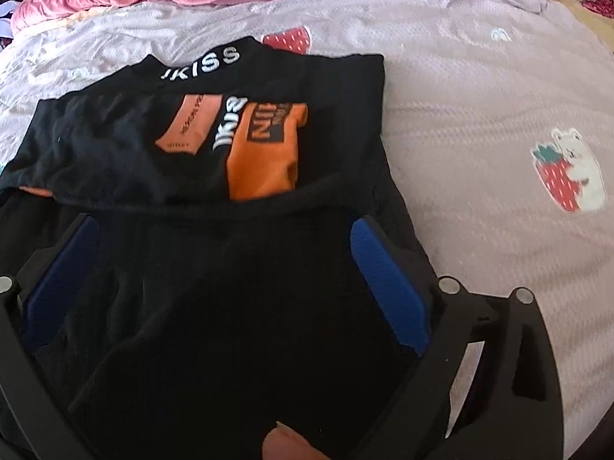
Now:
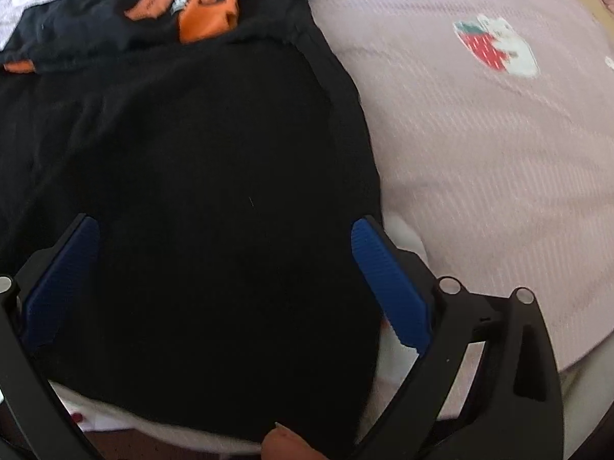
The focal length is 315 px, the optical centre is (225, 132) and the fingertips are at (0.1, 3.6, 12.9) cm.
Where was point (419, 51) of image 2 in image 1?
[500, 207]
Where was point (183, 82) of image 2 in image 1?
[240, 276]
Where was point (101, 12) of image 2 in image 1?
[126, 134]
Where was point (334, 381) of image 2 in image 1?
out of view
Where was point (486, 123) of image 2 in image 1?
[555, 298]
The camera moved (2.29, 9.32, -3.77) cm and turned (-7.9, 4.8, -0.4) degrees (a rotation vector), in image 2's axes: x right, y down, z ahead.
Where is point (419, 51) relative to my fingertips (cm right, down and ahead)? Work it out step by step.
Match in image 1: (500, 207)
Lens distortion: too large to triangulate
Depth ≈ 20.4 cm
Right of the camera ≈ 15.0 cm
Down from the camera ≈ -6.2 cm
From the fingertips = (right, down, depth) - fingertips = (15.0, -6.2, 20.4) - (0.1, 3.6, 12.9) = (14.9, -9.8, 7.5) cm
Would closing now pinch that exact spot? no
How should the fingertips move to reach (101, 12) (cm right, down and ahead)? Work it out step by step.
Match in image 1: (126, 134)
Lens distortion: too large to triangulate
Depth ≈ 29.6 cm
Right of the camera ≈ -13.1 cm
Down from the camera ≈ -12.7 cm
From the fingertips = (right, down, depth) - fingertips = (-13.1, -12.7, 29.6) - (0.1, 3.6, 12.9) = (-13.2, -16.3, 16.7) cm
Would closing now pinch that exact spot? no
